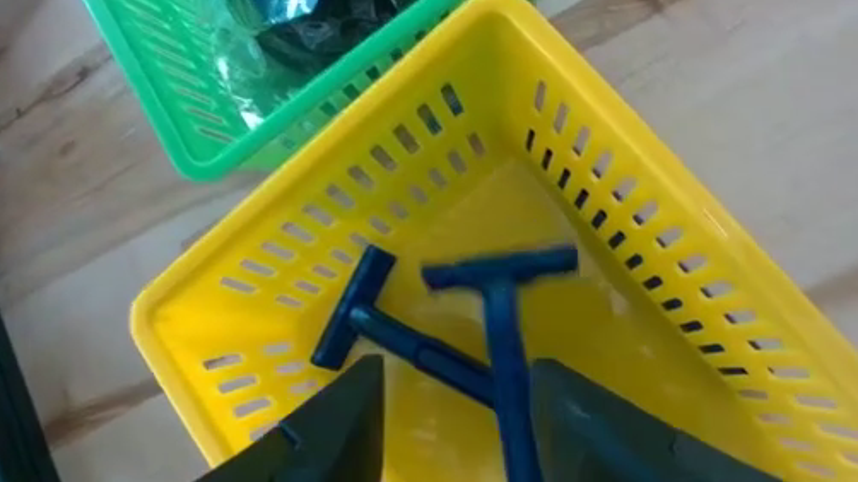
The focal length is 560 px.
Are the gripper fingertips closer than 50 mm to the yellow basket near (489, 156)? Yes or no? No.
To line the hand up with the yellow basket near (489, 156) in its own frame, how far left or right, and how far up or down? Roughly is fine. Right by 2 cm, up by 4 cm.
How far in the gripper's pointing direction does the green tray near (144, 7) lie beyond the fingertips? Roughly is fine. 8 cm.
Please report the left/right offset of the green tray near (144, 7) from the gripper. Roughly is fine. Left by 9 cm.
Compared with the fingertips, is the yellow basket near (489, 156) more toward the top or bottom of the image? Top.
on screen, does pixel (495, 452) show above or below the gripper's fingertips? Below.
